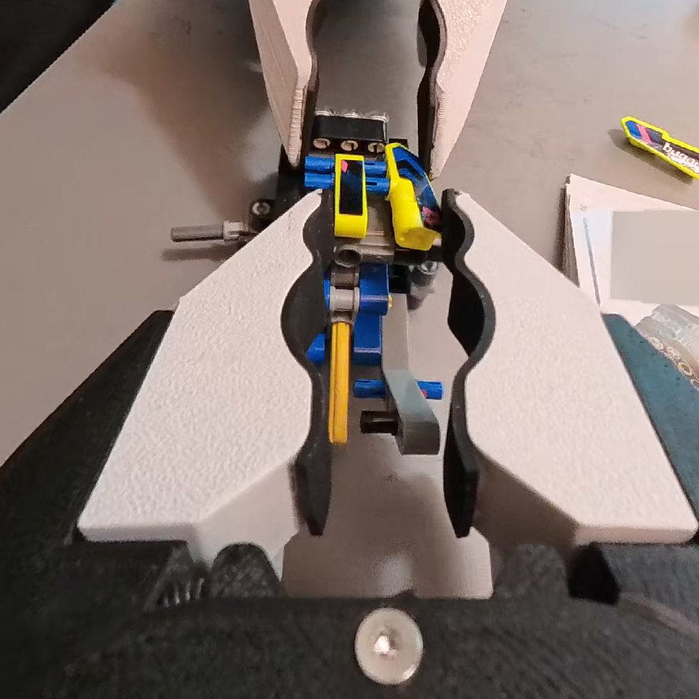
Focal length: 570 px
Which is farther away in this picture, the spot at (x=165, y=2) or the spot at (x=509, y=590)? Return JSON.
Answer: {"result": "spot at (x=165, y=2)"}
Estimate the depth separation of the spot at (x=247, y=105) relative to the spot at (x=564, y=457). [cm] Return JSON.
Answer: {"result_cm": 14.0}
How much depth separates the spot at (x=12, y=294) from the spot at (x=137, y=17) in cm? Return JSON.
Answer: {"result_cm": 4.5}
Guess how far the spot at (x=666, y=149) is from the lens. [cm] Return JSON.
Answer: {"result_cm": 21.4}
